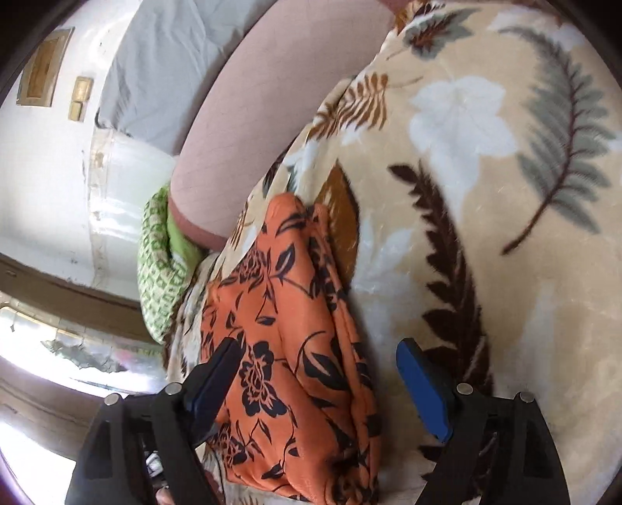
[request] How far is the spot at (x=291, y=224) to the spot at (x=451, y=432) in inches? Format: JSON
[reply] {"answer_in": 6.4}
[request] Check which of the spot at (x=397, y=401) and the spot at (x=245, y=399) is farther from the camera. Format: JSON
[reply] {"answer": "spot at (x=245, y=399)"}
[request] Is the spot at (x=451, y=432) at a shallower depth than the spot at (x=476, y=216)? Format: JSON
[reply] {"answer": true}
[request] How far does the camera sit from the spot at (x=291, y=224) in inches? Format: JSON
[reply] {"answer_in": 7.0}
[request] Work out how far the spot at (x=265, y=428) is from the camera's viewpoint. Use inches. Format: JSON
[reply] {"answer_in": 5.9}
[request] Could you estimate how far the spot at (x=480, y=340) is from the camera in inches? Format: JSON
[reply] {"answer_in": 3.6}
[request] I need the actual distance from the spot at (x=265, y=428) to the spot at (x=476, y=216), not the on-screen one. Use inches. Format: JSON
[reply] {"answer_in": 7.7}
